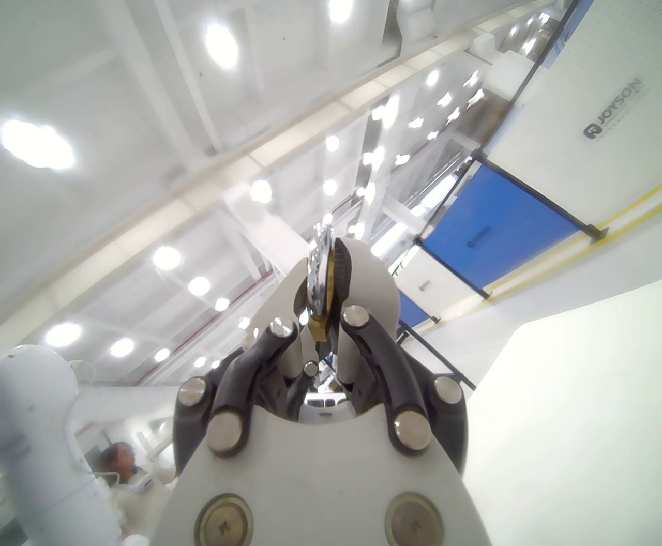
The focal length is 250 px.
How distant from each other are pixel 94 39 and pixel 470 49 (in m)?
6.96

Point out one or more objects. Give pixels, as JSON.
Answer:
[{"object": "brass padlock", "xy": [318, 282]}]

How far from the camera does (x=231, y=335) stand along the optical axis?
6573 mm

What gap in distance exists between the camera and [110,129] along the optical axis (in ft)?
8.68

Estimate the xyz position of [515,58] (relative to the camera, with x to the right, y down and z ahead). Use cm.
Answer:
(429.1, -467.5, 525.3)

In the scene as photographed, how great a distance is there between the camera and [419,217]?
21.418ft

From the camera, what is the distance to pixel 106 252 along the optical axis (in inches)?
121.81

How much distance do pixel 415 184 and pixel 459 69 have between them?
9.280 ft

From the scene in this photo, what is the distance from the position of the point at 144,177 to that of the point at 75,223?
99.5cm

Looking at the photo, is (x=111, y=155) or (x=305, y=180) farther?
(x=305, y=180)

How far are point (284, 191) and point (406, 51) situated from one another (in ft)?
11.91

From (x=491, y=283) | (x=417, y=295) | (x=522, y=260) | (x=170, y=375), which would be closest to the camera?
(x=522, y=260)

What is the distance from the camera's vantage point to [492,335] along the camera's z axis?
7.705 ft

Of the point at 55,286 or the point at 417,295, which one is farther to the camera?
the point at 417,295

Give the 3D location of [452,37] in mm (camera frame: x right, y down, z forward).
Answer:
(2602, -4715, 4880)

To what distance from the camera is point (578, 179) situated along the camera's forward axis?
67.24 inches

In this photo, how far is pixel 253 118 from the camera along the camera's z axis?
3.73 m

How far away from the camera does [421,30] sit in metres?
4.44
